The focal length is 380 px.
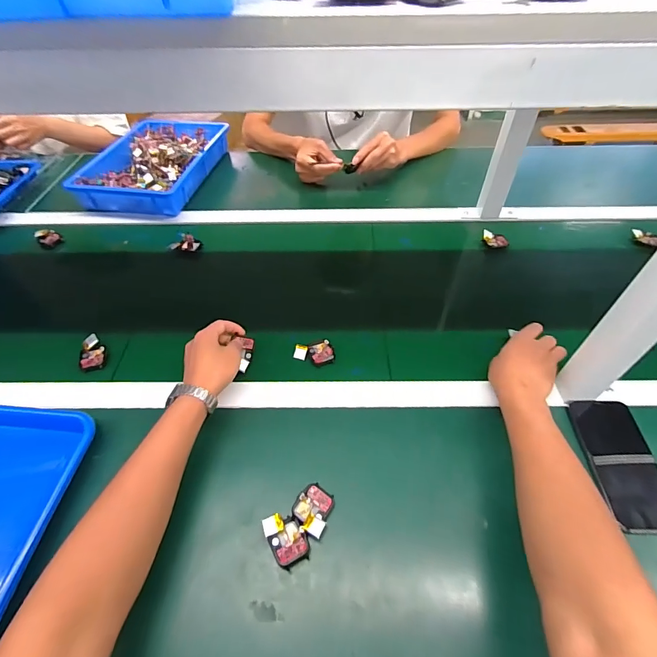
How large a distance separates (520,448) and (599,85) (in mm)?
329

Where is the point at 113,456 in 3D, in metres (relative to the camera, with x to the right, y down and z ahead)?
(-0.277, 0.166, 0.492)

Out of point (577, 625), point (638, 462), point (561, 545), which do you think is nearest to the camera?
point (577, 625)

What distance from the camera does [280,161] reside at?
0.988 m

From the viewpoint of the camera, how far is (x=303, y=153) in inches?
32.75

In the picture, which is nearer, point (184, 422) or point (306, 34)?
point (306, 34)

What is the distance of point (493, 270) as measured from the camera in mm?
835

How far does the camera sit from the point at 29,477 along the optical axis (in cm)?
50.1

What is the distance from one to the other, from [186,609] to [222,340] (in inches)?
12.20

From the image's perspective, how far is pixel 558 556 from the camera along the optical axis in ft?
1.031

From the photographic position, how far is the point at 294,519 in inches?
16.72

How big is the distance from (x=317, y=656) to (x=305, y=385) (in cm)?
29.8

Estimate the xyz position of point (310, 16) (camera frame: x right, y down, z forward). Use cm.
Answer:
(-1.1, -19.5, 23.8)

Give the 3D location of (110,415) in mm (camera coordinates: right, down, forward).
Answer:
(-288, 115, 504)

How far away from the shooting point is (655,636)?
0.253 m

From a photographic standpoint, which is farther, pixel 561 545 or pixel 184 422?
pixel 184 422

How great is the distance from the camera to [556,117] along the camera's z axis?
216.7 centimetres

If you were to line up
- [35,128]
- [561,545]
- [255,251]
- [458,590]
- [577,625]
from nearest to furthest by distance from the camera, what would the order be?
[577,625] → [561,545] → [458,590] → [255,251] → [35,128]

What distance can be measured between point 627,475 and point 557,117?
94.61 inches

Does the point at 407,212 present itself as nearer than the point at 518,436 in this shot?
No

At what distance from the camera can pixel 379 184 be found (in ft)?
2.998

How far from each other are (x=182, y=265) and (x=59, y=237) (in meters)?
0.254

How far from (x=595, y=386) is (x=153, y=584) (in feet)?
1.795
